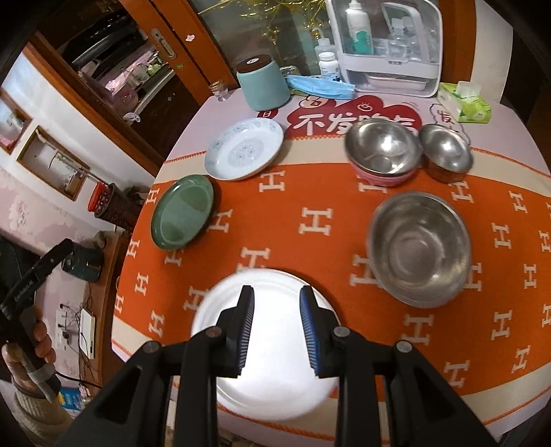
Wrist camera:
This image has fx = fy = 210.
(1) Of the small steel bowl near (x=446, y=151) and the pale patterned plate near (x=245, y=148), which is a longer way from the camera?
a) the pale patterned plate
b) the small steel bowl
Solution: a)
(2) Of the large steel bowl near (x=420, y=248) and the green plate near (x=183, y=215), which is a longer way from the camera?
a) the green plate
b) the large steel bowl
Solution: a)
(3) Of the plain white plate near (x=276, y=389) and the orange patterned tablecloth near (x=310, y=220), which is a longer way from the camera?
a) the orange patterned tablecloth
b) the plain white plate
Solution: a)
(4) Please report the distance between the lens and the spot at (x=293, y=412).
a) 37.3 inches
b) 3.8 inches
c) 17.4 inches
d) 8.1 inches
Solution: d)
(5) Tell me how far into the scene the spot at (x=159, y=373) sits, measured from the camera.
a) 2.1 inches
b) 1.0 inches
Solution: a)
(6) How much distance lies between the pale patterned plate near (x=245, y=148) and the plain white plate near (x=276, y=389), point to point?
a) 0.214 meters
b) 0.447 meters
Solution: b)
